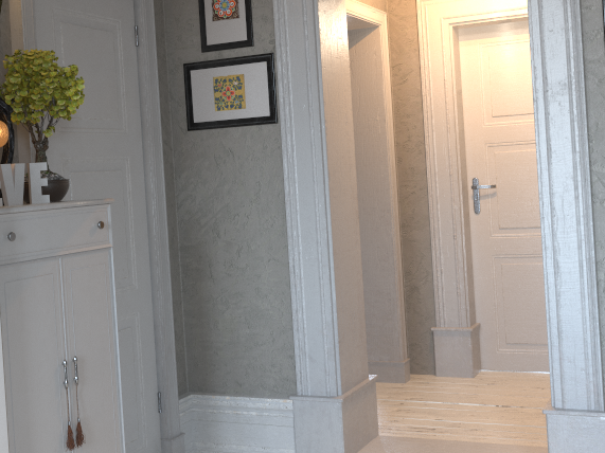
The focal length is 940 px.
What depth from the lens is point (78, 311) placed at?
3.23 m

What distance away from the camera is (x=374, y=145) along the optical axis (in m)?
5.82

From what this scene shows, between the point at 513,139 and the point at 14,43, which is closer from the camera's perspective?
the point at 14,43

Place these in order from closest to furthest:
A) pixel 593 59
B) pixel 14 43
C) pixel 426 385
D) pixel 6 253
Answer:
pixel 6 253, pixel 14 43, pixel 593 59, pixel 426 385

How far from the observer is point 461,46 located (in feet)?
19.6

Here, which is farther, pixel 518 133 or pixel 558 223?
pixel 518 133

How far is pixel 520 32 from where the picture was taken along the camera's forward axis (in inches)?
229

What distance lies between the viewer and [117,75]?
4.16 meters

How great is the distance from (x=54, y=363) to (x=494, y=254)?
3.55m

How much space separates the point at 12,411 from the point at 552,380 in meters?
2.20

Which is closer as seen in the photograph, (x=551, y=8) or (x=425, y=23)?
(x=551, y=8)

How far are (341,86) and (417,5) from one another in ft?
5.43

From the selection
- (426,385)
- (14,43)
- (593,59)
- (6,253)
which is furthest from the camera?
(426,385)

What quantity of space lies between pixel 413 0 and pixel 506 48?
2.15 ft

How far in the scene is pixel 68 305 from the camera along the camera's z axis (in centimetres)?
318

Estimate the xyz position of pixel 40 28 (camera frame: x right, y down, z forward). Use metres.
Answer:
(-1.04, -0.79, 3.67)

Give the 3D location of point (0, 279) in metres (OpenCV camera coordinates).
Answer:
(-0.93, 0.17, 2.88)

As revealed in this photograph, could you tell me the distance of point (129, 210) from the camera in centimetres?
423

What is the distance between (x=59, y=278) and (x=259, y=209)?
146 cm

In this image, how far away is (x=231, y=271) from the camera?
14.9ft

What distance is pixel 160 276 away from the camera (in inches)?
172

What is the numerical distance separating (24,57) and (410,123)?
3193 millimetres

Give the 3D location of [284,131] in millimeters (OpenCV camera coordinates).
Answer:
(-84, -440, 4332)
